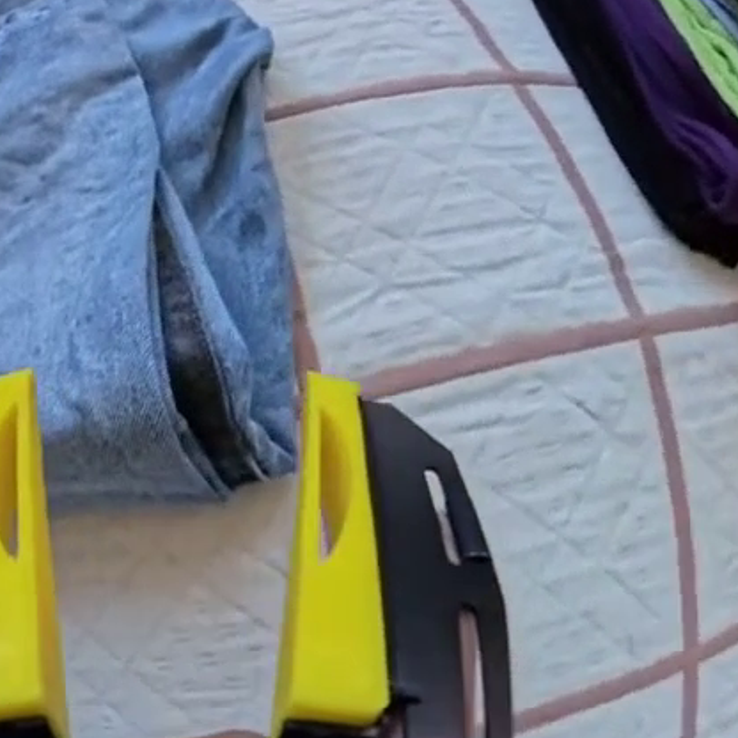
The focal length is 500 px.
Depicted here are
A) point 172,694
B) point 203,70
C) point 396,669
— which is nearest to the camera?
point 396,669

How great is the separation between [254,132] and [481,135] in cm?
14.5

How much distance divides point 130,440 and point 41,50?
0.30 metres

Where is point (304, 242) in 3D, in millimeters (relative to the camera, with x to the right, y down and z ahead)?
(-33, -70, 274)

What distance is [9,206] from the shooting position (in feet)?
0.76

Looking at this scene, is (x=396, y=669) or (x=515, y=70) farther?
(x=515, y=70)

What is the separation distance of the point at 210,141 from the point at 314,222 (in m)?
0.07

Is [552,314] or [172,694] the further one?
[552,314]

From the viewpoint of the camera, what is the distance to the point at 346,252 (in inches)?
10.81

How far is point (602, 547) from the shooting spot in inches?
9.77

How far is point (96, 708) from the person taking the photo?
18.9cm

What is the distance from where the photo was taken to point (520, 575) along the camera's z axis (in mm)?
239

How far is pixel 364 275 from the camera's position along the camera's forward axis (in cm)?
27.2

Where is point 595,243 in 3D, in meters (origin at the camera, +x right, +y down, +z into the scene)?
(0.140, -0.076, 0.296)

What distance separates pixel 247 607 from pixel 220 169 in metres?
0.23

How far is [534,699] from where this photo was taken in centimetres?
22.4

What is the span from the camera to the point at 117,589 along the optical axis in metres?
0.21

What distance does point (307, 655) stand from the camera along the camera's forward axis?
0.06 m

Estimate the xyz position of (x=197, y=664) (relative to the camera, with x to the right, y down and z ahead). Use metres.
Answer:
(-0.076, 0.144, 0.205)

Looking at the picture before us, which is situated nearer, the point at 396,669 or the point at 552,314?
the point at 396,669

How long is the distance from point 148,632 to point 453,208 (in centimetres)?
28.4

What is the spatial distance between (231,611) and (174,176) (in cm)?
22.3

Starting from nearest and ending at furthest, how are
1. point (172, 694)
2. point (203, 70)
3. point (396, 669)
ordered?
point (396, 669) < point (172, 694) < point (203, 70)
